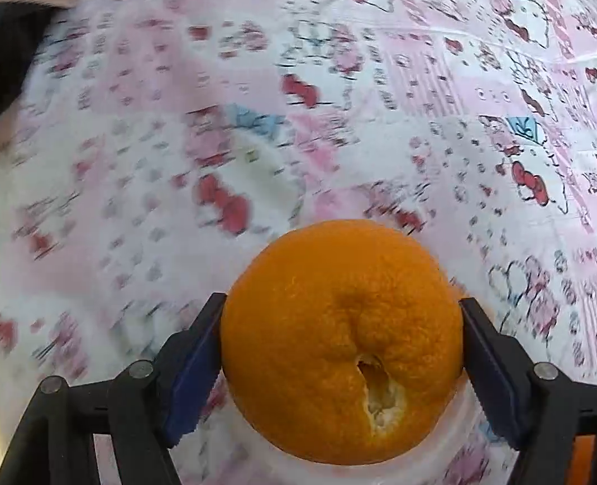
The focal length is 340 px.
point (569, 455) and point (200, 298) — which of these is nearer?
point (569, 455)

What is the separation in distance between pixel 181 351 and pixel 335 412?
0.043 metres

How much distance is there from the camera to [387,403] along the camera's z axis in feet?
0.280

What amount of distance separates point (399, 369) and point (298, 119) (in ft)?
0.944

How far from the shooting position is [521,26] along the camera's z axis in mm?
442

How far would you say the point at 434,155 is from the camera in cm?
33.2

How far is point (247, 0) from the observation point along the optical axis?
1.171 feet

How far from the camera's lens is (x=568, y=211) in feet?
1.041

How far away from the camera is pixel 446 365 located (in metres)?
0.085

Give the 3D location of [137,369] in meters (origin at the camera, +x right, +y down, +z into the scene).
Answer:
(-0.042, 0.033, 0.077)

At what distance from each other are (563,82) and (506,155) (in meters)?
0.295

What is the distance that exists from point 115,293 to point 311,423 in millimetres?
214

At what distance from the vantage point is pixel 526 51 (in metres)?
0.422

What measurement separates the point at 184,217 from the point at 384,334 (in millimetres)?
222

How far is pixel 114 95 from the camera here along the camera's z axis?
28.7 centimetres

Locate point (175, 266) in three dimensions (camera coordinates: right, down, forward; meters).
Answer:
(-0.096, 0.020, 0.256)

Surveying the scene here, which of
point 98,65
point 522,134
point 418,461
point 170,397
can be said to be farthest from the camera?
point 522,134

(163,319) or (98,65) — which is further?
(98,65)

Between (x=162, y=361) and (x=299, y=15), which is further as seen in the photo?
(x=299, y=15)

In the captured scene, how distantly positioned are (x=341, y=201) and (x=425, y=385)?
0.227m

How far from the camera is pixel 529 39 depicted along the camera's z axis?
17.34 inches

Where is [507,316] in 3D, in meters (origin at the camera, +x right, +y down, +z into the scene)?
(0.193, 0.075, 0.276)

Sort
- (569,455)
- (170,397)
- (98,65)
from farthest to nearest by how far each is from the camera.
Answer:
(98,65), (170,397), (569,455)
